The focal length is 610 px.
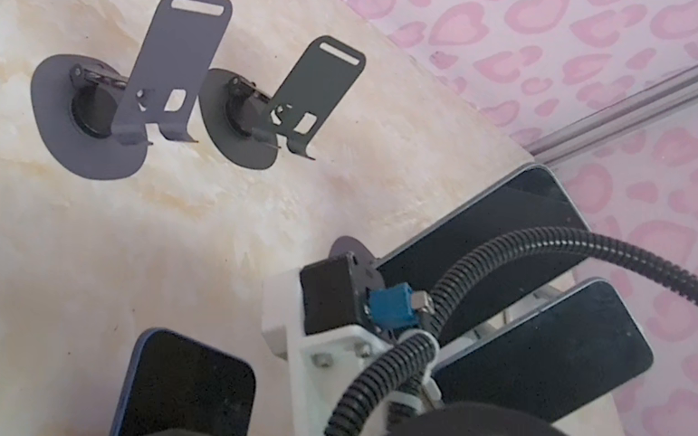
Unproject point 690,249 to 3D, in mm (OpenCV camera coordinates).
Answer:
(406, 25, 921)

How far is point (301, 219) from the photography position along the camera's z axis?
19.41 inches

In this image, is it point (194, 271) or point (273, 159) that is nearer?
point (194, 271)

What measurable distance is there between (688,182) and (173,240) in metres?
0.783

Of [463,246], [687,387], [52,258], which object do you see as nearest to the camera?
[52,258]

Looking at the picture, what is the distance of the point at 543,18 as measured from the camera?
0.832 m

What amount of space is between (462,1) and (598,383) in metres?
0.446

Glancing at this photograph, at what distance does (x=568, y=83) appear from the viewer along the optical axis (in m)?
0.944

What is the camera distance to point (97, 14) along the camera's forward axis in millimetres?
384

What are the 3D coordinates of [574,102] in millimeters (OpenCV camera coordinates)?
(306, -164, 981)

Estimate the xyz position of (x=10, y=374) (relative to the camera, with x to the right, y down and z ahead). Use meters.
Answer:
(-0.157, 0.070, 0.263)

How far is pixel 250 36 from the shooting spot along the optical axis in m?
0.529

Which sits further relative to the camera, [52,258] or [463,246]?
[463,246]

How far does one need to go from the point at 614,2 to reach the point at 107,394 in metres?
0.759

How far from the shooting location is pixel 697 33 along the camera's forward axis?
892mm

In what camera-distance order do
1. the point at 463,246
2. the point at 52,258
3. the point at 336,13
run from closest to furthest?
the point at 52,258, the point at 463,246, the point at 336,13

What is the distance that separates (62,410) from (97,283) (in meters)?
0.064

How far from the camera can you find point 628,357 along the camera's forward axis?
1.735 feet

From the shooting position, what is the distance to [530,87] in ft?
3.079

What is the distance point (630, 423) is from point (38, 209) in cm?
80.9

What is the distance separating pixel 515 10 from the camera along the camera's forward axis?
0.813 m

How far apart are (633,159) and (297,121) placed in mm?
692

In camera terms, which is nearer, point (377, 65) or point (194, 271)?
point (194, 271)
